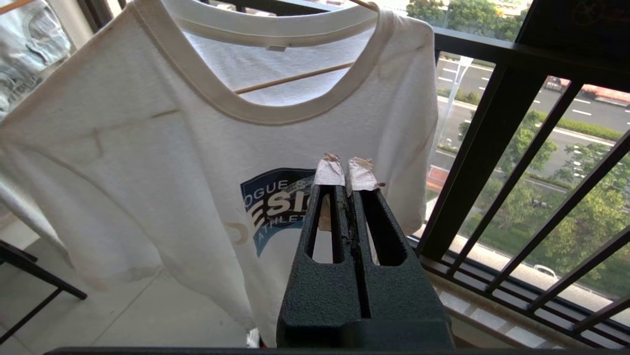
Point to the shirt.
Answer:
(147, 147)

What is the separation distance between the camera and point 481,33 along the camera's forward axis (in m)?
0.556
